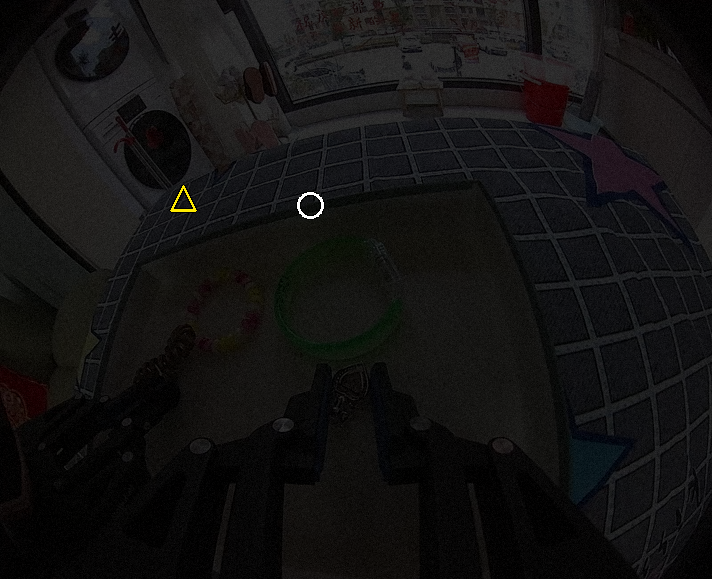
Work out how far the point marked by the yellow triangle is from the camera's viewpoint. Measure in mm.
313 millimeters.

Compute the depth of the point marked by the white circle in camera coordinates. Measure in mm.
164 millimeters.

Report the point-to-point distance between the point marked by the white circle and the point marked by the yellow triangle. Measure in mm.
270 millimeters.

